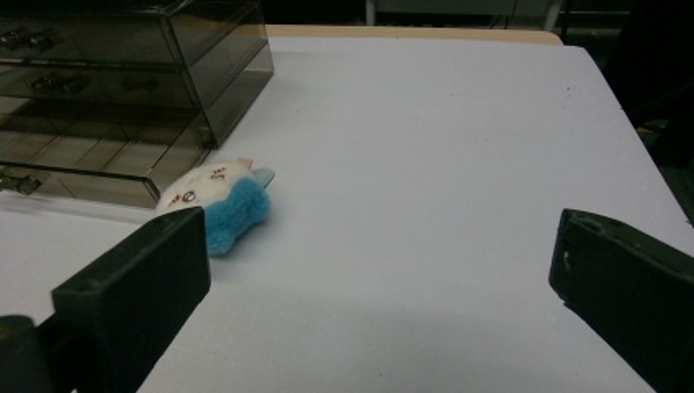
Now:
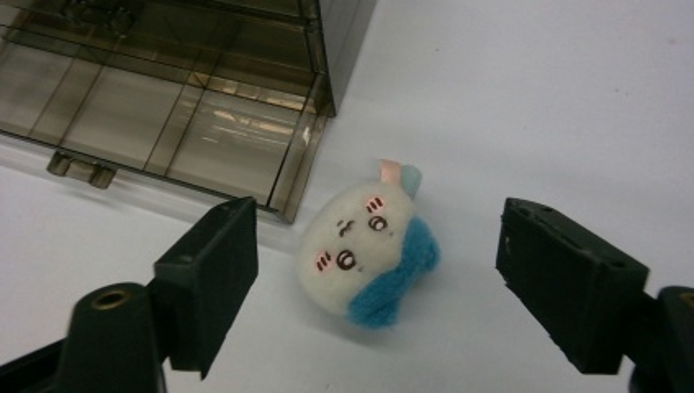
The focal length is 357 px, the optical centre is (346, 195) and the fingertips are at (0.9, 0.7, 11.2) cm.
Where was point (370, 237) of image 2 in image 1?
[209, 183]
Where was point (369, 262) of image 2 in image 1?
[204, 196]
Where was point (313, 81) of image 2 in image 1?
[195, 116]
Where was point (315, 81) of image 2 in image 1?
[196, 115]
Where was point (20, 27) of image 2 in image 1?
[16, 113]
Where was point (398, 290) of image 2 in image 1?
[225, 214]
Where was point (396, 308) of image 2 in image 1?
[236, 245]
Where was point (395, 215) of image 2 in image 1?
[232, 173]
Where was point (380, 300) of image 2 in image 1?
[210, 220]
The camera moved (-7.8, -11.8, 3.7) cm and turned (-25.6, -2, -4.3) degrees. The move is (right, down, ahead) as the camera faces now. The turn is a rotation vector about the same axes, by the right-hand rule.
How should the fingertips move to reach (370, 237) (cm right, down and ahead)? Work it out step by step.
In image 1: (209, 183)
Lens distortion: small
Corrected for the turn = (209, 183) rotated by (25.6, 2, 4.3) degrees = (214, -1)
Disparity in y = -1 - 237 = -238 px
Pixels from centre = -1 - 195 = -196 px
Depth = (focal length × move down - pixels from centre × move ahead) / disparity = (357 × (-11.8) - (-196) × 3.7) / (-238) = (-4212.6 - (-725.2)) / (-238) = -3487.4 / (-238) = 14.7 cm
Right of the camera = (x - centre x) × depth / focal length = (370 - 346) × 14.7 / 357 = 1.0 cm
Down from the camera = (y - centre y) × depth / focal length = (237 - 195) × 14.7 / 357 = 1.7 cm
From the fingertips = (right, down, depth) - fingertips = (1.0, 1.7, 14.7) - (0.9, 0.7, 11.2) = (0.1, 1.0, 3.5) cm
Is that point where the fingertips would close? no
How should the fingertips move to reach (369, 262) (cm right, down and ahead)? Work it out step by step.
In image 1: (204, 196)
Lens distortion: small
Corrected for the turn = (204, 196) rotated by (25.6, 2, 4.3) degrees = (210, 15)
Disparity in y = 15 - 262 = -247 px
Pixels from centre = 15 - 195 = -180 px
Depth = (focal length × move down - pixels from centre × move ahead) / disparity = (357 × (-11.8) - (-180) × 3.7) / (-247) = (-4212.6 - (-666)) / (-247) = -3546.6 / (-247) = 14.4 cm
Right of the camera = (x - centre x) × depth / focal length = (369 - 346) × 14.4 / 357 = 0.9 cm
Down from the camera = (y - centre y) × depth / focal length = (262 - 195) × 14.4 / 357 = 2.7 cm
From the fingertips = (right, down, depth) - fingertips = (0.9, 2.7, 14.4) - (0.9, 0.7, 11.2) = (0.0, 2.0, 3.2) cm
Is that point where the fingertips would close? no
